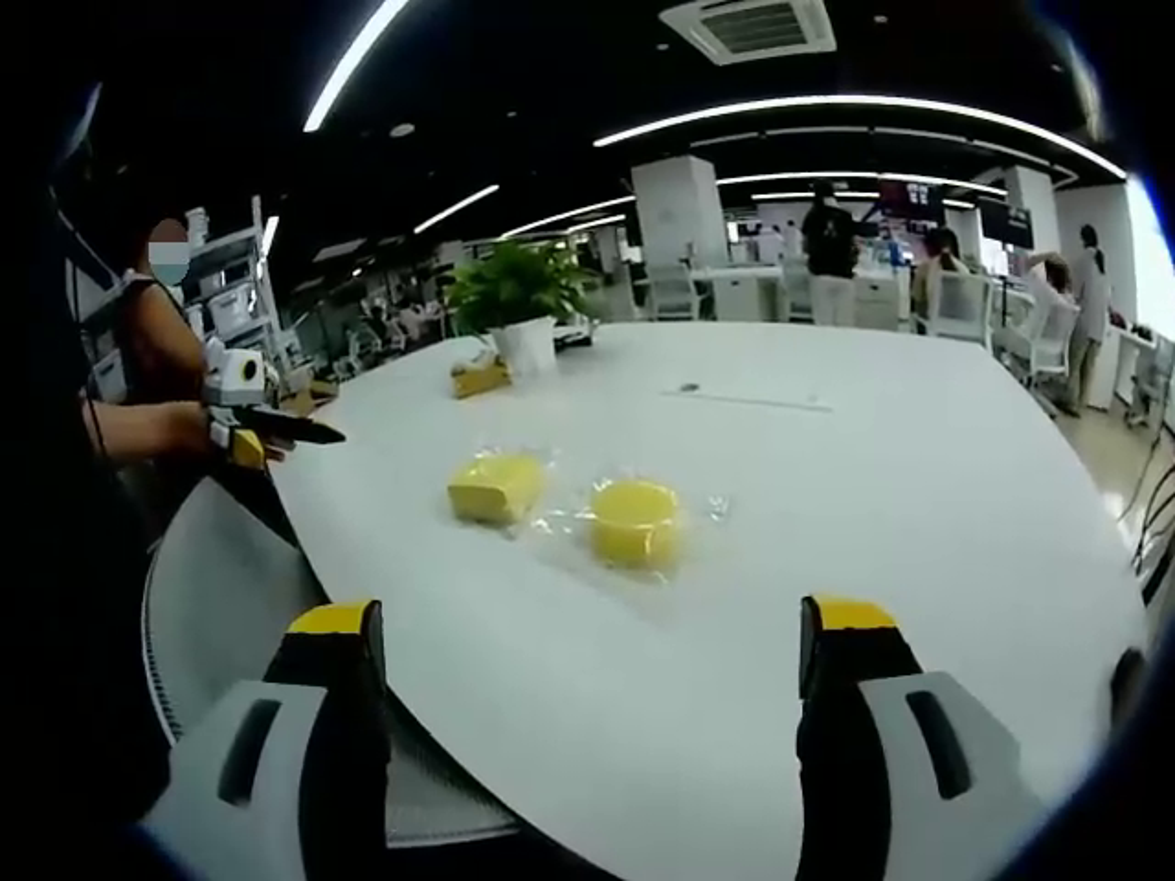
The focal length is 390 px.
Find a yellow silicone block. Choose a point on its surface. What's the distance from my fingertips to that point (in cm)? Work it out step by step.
Where the fingertips would meet: pixel (622, 592), depth: about 12.8 cm
Yellow silicone block: pixel (634, 512), depth: about 31.3 cm
Forward = object depth - fingertip depth = 31.3 - 12.8 = 18.5 cm
Right of the fingertips: about 2.5 cm
Down from the fingertips: about 1.0 cm
Straight-line distance = sqrt(forward^2 + right^2 + down^2) = sqrt(18.5^2 + 2.5^2 + 1.0^2) = 18.7 cm
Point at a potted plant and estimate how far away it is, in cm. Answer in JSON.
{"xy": [511, 298], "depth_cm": 80.9}
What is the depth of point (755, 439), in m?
0.455
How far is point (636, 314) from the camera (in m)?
5.173
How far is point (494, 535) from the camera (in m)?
0.378
